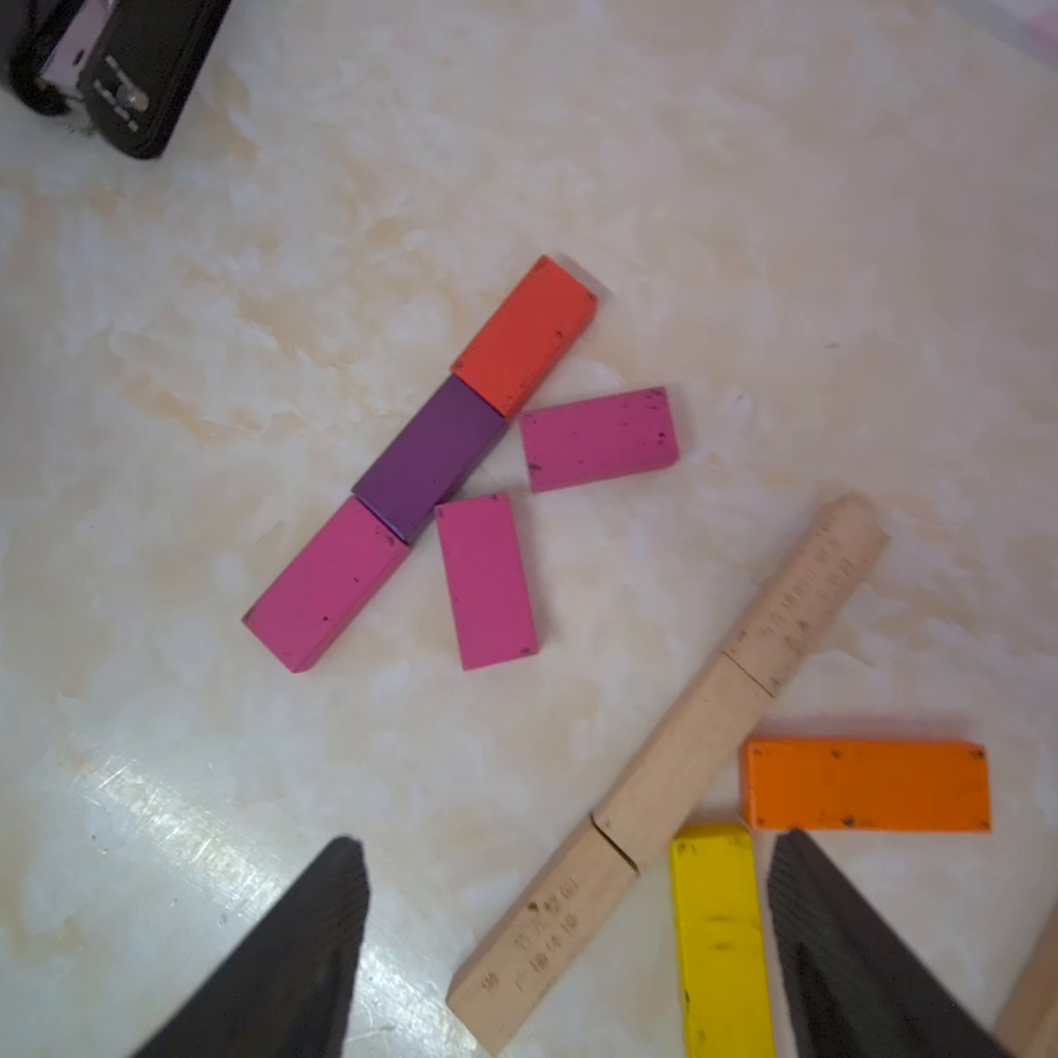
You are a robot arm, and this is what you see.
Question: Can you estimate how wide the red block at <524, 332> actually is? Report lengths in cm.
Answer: About 3 centimetres.

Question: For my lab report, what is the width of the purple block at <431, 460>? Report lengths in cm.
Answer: About 3 centimetres.

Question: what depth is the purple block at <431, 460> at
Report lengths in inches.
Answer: About 9 inches.

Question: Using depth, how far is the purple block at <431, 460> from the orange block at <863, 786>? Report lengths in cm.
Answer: About 20 centimetres.

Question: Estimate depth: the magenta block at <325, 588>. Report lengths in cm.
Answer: About 23 centimetres.

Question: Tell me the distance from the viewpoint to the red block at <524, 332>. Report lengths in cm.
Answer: About 24 centimetres.

